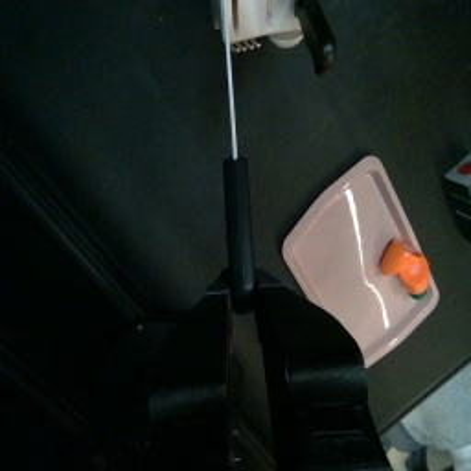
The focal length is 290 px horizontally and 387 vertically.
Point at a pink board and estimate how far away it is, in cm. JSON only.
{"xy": [361, 258], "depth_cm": 37.3}
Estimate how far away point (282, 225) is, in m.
0.36
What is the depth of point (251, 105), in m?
0.32
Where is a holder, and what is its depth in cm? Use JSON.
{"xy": [267, 19], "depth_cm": 21.9}
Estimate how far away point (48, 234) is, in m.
0.34
